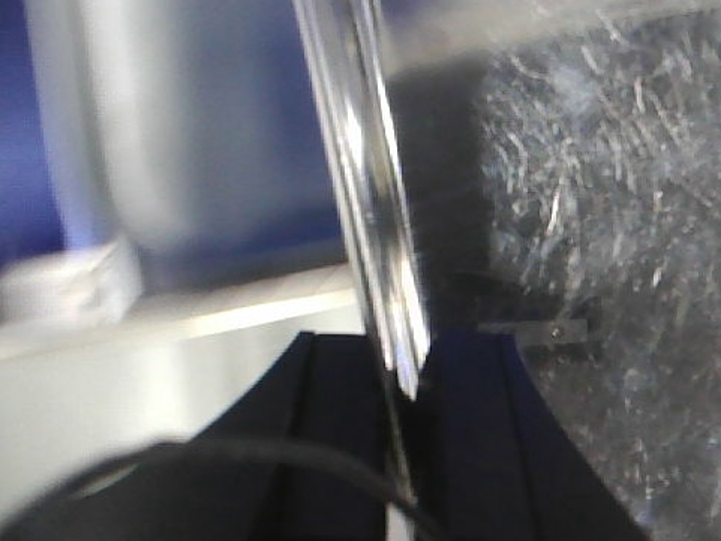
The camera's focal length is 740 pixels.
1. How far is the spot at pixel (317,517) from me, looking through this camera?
7.3 centimeters.
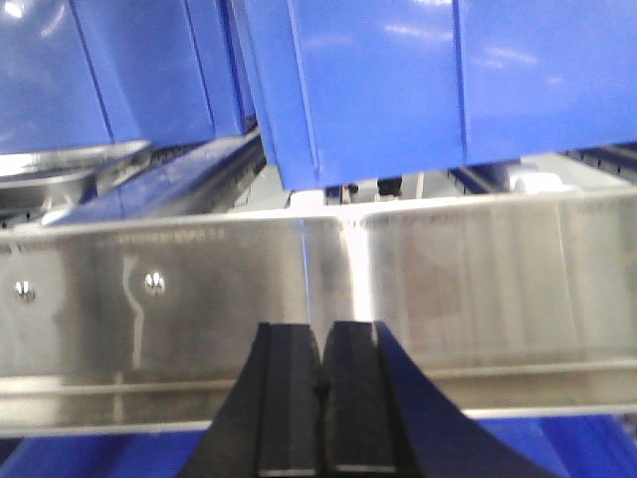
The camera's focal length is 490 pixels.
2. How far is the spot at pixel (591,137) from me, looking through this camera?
31.6 centimeters.
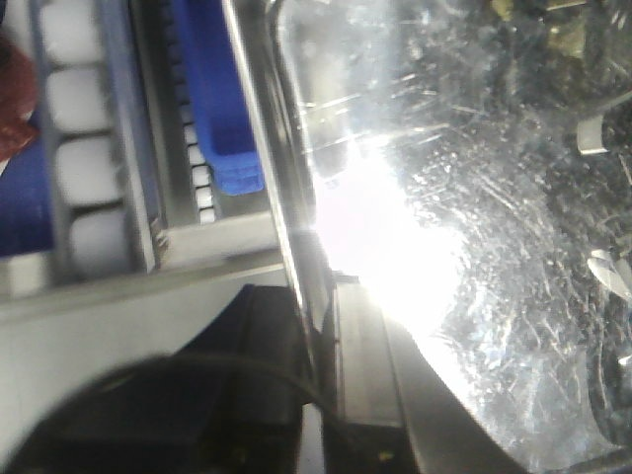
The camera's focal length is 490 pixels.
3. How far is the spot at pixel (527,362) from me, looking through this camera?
16.2 centimeters.
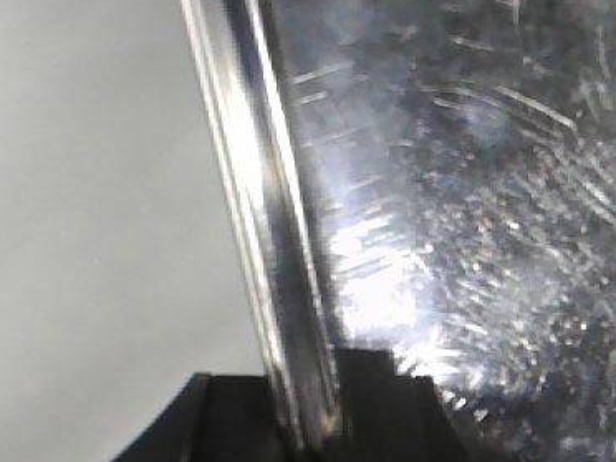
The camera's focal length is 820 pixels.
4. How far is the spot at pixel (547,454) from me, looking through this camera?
14.4 centimeters.
